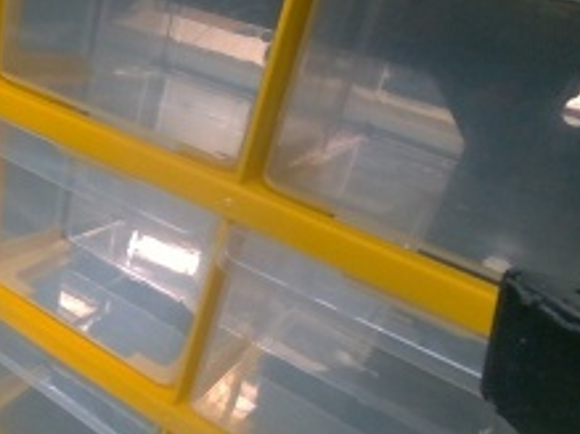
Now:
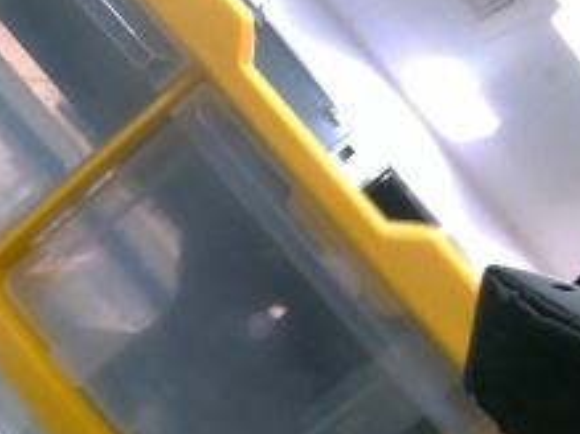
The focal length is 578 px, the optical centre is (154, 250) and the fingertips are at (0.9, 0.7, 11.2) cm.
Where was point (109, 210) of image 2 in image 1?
[328, 103]
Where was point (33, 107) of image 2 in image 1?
[229, 66]
